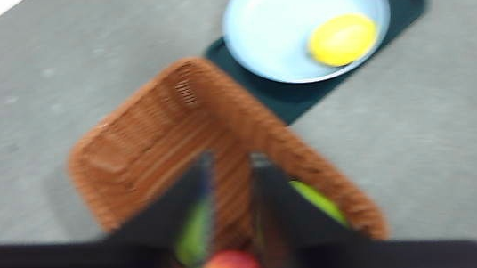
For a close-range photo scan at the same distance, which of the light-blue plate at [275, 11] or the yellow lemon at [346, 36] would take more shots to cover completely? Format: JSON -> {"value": "the light-blue plate"}
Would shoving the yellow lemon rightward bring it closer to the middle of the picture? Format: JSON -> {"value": "no"}
